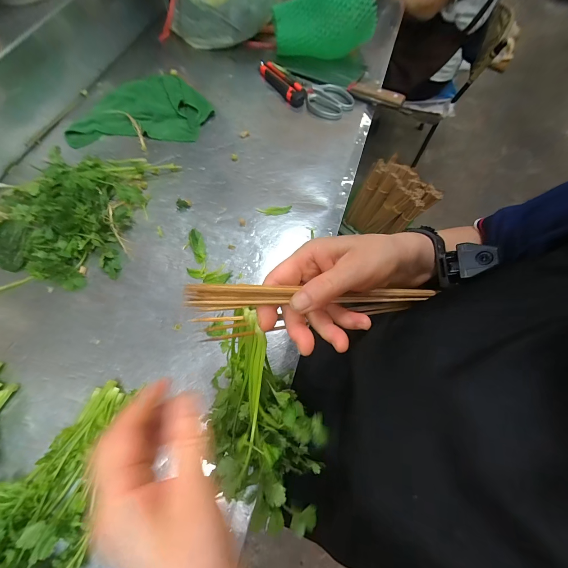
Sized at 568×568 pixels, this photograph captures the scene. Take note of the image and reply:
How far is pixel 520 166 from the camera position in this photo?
1.435 m

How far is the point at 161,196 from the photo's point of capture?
0.488m

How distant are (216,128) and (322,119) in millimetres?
231

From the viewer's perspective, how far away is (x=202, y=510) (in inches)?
5.65

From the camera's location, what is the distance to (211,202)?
0.488 m

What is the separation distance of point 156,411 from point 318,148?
21.08 inches

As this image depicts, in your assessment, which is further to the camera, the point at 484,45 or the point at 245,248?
the point at 484,45

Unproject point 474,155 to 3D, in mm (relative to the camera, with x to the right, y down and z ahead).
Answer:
(970, -655, 1380)

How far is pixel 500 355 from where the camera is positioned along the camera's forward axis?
0.160 meters

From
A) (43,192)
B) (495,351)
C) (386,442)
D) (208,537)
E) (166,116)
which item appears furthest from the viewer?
(166,116)

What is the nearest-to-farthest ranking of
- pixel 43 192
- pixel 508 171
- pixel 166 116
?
pixel 43 192
pixel 166 116
pixel 508 171

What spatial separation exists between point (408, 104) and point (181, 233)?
3.428ft

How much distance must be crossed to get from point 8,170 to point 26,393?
406 millimetres

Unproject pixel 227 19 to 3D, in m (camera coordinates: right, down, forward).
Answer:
(-0.130, -0.614, 0.627)

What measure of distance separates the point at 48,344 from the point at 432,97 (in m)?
1.354

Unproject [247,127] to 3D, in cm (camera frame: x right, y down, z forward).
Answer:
(-7.9, -34.0, 58.9)

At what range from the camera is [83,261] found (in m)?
0.430

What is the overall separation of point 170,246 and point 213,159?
0.211 metres

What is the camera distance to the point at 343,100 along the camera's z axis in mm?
596

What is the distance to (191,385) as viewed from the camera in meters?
0.359

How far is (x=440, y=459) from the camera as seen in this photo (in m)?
0.162

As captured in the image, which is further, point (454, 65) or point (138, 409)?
point (454, 65)
